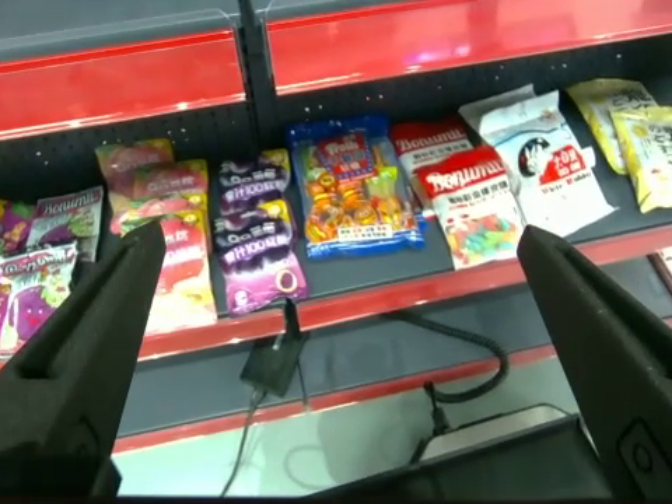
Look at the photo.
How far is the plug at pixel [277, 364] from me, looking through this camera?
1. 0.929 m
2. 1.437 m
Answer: 1
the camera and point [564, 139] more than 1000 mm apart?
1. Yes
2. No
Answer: 2
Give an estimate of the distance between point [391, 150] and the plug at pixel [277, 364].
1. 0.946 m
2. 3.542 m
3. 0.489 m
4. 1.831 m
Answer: 3
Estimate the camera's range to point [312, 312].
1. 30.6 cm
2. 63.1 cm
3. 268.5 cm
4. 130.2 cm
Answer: 2
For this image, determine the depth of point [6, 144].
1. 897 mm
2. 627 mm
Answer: 2
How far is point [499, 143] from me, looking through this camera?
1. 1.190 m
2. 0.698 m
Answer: 2
